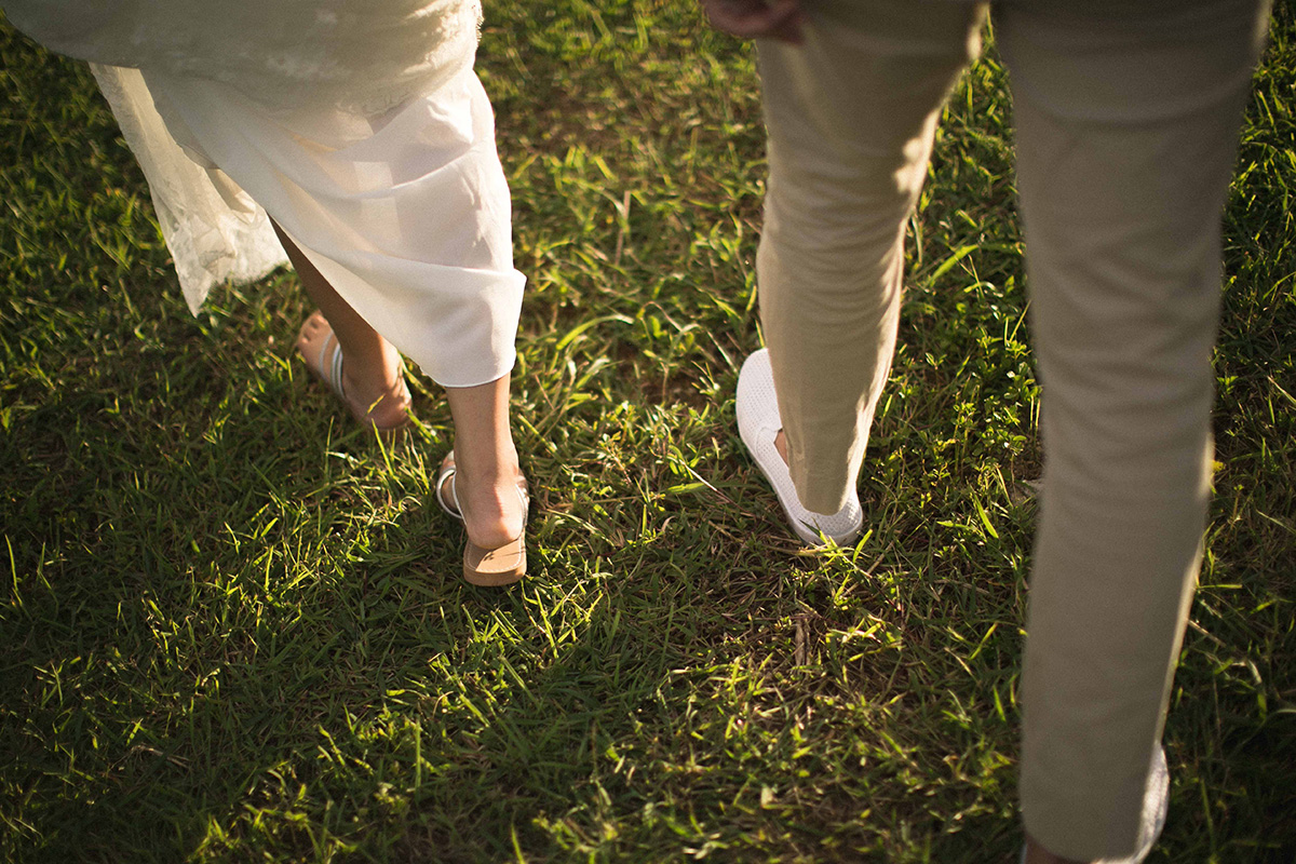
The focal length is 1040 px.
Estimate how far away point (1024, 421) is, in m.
1.25
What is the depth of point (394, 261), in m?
1.05
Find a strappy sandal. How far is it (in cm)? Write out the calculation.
Position in the image: (475, 554)
Edge pixels: (443, 460), (512, 583)
Apparent size = √((512 - 443)² + (583 - 460)²) = 141 px
Real size ≈ 15.9 cm
Depth = focal length × real size / apparent size = 1040 × 15.9 / 141 = 117.3 cm
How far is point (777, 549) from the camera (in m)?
1.19
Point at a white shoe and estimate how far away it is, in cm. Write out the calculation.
Position in the image: (773, 466)
Edge pixels: (740, 372), (836, 543)
Apparent size = √((836 - 740)² + (543 - 372)²) = 196 px
Real size ≈ 23.2 cm
Depth = focal length × real size / apparent size = 1040 × 23.2 / 196 = 123.1 cm
